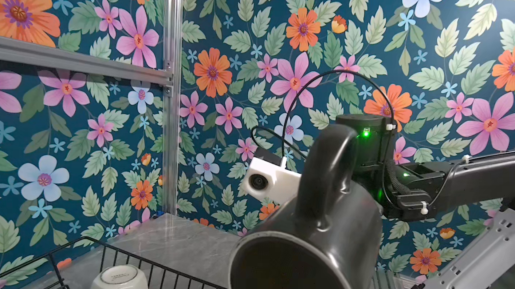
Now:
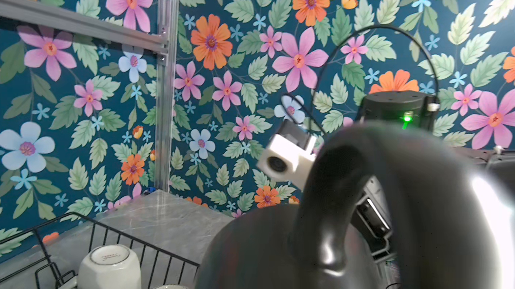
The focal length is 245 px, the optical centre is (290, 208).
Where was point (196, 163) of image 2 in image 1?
[201, 186]
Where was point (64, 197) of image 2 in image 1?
[77, 224]
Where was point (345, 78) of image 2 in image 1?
[340, 96]
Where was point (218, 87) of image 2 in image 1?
[220, 112]
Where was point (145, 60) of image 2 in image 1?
[152, 93]
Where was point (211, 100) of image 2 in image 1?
[214, 125]
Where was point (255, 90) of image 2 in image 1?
[255, 113]
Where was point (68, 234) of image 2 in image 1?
[81, 259]
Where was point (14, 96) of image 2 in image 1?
[33, 132]
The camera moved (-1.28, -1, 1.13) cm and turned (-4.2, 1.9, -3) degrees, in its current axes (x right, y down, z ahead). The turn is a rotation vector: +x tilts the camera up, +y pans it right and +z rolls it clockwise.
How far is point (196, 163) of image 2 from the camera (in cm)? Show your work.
Match in image 1: (201, 186)
Lens distortion: small
Corrected for the turn = (201, 186) rotated by (4.2, -1.9, 3) degrees = (193, 162)
Shift in x = 193 - 196 = -3 px, too small to triangulate
Estimated depth ~ 81.0 cm
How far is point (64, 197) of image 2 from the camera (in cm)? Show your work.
Match in image 1: (77, 224)
Lens distortion: small
Corrected for the turn = (77, 224) rotated by (4.2, -1.9, 3) degrees = (62, 195)
Shift in x = 62 - 64 = -2 px, too small to triangulate
Estimated depth ~ 55.0 cm
